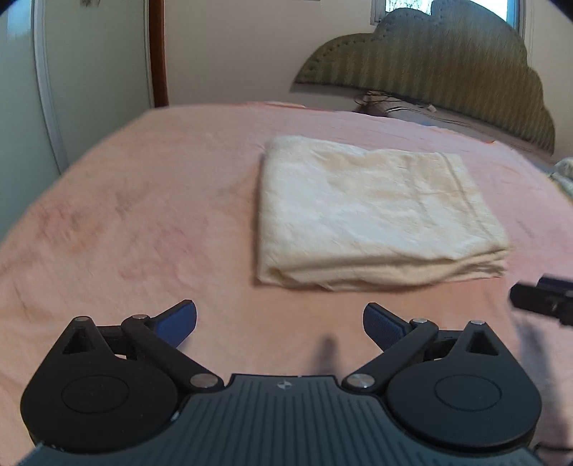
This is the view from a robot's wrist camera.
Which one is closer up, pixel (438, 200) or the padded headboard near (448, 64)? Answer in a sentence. Pixel (438, 200) is closer to the camera.
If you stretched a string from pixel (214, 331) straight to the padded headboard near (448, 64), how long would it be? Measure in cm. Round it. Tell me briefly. Just about 174 cm.
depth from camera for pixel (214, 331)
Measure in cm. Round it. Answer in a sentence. It's about 19 cm away.
